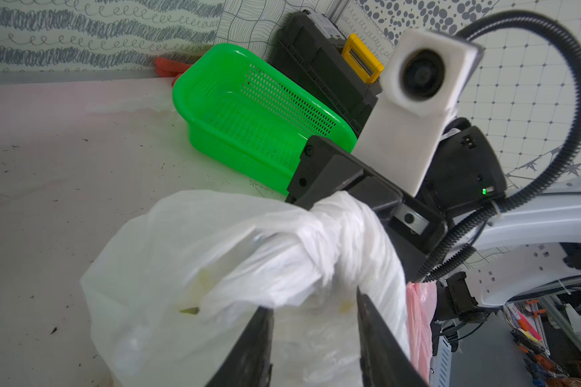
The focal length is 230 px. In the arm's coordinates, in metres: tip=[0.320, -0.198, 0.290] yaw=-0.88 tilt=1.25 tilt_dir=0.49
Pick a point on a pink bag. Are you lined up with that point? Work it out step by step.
Pink bag: pixel (422, 291)
Spot straight below the gripper: (194, 363)
Gap right in the image ≈ 0.209 m
Gap up in the image ≈ 0.062 m
Image right, in the arm's axes = (cos(yaw), sin(yaw)) = (cos(-0.88), sin(-0.88)) = (0.637, -0.771)
Image up, in the arm's axes = (-sin(yaw), cos(yaw)) = (0.771, 0.637)
Move = gap right · image right + gap up · image up = 0.209 · (0.637, -0.771) + 0.062 · (0.771, 0.637) = (0.181, -0.122) m
New position = tip + move = (0.320, -0.198) + (0.181, -0.122) = (0.501, -0.320) m
Distance to move = √(0.181² + (-0.122)²) = 0.218 m
Lined up (within 0.02 m)? 0.218 ≥ 0.02, so no
